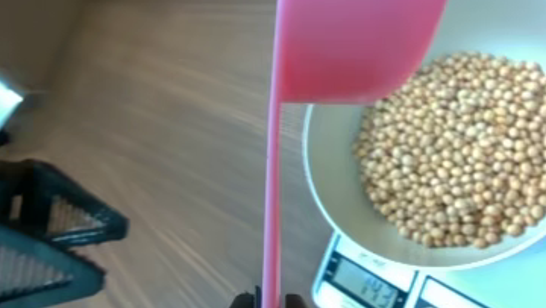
Input: How far from the camera would you say the point at 12,119 is in cm? Return JSON.
Output: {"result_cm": 28.3}
Input: What's the depth of the point at 331,85 in this frame in cm? Return JSON.
Output: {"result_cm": 10.2}
Input: camera distance: the point at 50,196 less than the point at 505,295? Return JSON.
Output: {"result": false}
Input: Camera distance of the point at 495,281 in cm? Return JSON.
Output: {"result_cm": 29.1}
Input: Tell me how far into the scene the point at 243,149 sits, measured from the camera. (Unit: cm) Return JSON.
Output: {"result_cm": 49.9}
Input: camera to the point at 78,157 distance pls
(Unit: cm) Return JSON.
Output: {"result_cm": 72.0}
